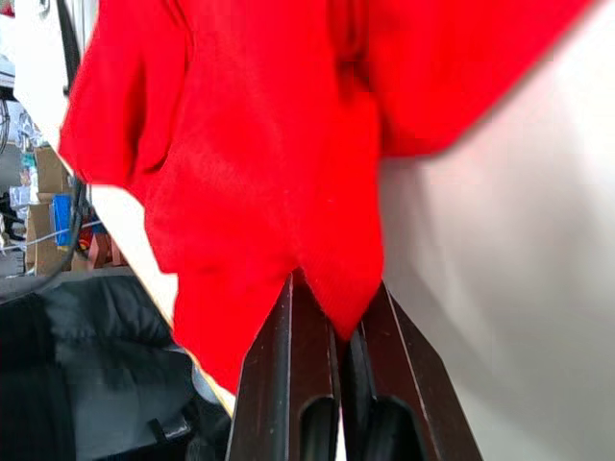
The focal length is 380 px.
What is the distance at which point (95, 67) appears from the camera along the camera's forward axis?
17.0 centimetres

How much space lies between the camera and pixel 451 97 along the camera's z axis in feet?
0.258

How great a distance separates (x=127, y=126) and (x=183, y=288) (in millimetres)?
89

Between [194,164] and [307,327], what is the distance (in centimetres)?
7.6

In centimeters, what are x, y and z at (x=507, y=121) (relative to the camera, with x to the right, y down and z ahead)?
(4.4, -2.4, 8.3)

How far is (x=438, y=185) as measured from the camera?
0.096 m

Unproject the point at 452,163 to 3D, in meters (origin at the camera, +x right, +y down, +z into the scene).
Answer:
(0.036, -0.016, 0.093)

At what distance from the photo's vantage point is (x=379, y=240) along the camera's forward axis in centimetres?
7.1

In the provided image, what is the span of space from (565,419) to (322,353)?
6.5 centimetres

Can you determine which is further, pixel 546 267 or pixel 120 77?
pixel 120 77

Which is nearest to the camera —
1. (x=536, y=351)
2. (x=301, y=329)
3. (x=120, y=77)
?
(x=301, y=329)

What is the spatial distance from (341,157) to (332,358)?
0.036 metres

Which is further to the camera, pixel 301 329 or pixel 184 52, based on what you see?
pixel 184 52

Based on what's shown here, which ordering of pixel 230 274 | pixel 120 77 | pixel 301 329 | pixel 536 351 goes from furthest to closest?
pixel 120 77
pixel 230 274
pixel 536 351
pixel 301 329

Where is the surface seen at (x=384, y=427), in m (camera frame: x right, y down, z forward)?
(0.012, 0.032, 0.059)

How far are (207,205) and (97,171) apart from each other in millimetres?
108

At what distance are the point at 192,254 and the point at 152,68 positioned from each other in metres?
0.093

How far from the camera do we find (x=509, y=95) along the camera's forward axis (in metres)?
0.079

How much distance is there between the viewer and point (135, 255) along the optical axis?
25.0 centimetres

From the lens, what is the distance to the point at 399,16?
77mm

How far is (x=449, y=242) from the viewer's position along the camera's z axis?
0.318 feet

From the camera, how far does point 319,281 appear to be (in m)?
0.065

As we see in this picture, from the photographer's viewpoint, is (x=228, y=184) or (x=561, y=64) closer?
(x=561, y=64)
